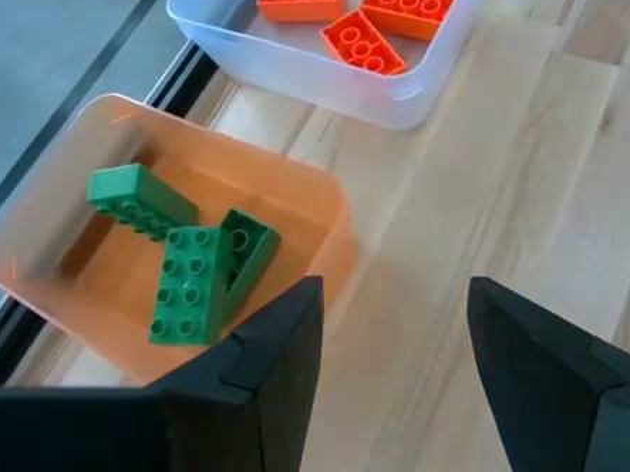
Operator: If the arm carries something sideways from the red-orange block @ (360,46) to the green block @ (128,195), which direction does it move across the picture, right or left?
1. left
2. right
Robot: 1.
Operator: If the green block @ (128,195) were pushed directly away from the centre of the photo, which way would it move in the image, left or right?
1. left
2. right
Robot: 1.
